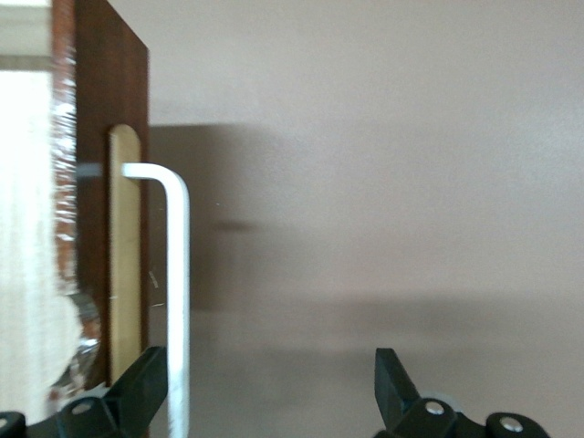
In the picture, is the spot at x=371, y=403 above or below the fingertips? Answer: below
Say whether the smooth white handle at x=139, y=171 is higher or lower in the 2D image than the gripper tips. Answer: higher
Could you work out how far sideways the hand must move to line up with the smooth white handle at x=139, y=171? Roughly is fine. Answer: 6cm left
